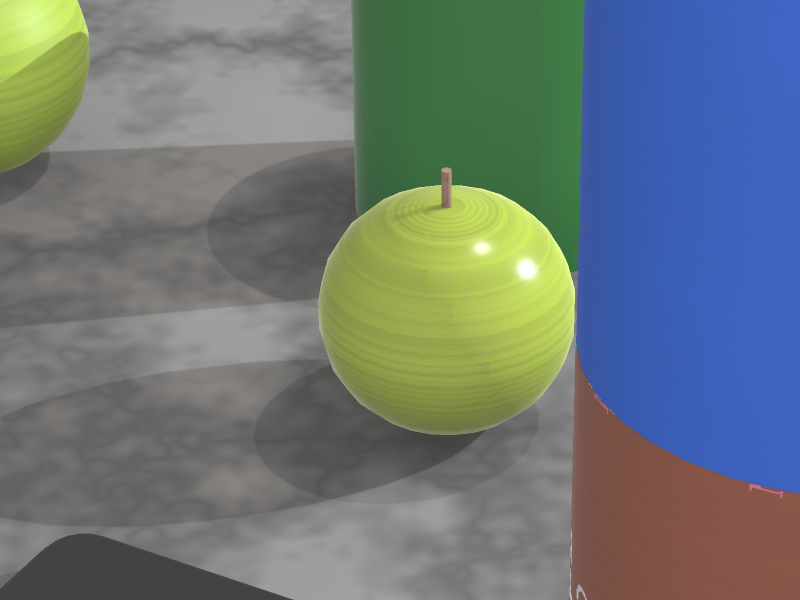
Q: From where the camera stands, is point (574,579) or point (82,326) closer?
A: Point (574,579)
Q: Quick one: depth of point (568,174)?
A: 0.770 m
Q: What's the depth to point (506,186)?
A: 0.769 m
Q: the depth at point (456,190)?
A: 0.707 m
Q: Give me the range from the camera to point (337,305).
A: 0.697 m
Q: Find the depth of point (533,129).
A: 0.760 m
